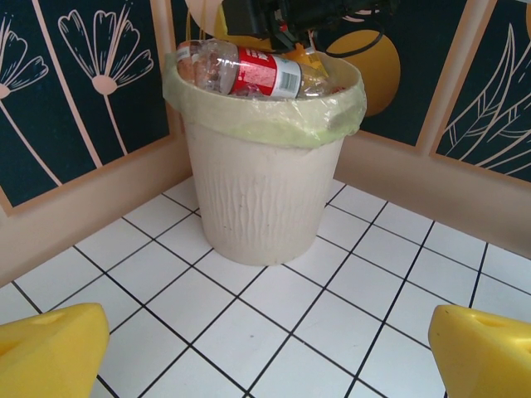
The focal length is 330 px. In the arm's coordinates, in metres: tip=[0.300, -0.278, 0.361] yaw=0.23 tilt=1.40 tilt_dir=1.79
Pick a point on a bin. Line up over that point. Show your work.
Bin: pixel (257, 191)
Where the gripper would land: below the image
Error right in the image ≈ -0.004 m
Error up in the image ≈ 0.314 m
Image right, in the arm's axes = (cos(yaw), sin(yaw)) = (cos(0.23), sin(0.23)) = (0.974, 0.228)
Image up, in the arm's axes = (-sin(yaw), cos(yaw)) = (-0.228, 0.974)
Move = error right × image right + error up × image up = -0.004 × (0.974, 0.228) + 0.314 × (-0.228, 0.974) = (-0.075, 0.305) m
Target = tip + move = (0.300, -0.278) + (-0.075, 0.305) = (0.225, 0.027) m
Length of the move = √((-0.075)² + 0.305²) = 0.314 m
Already lined up (within 0.02 m)? 0.314 ≥ 0.02, so no
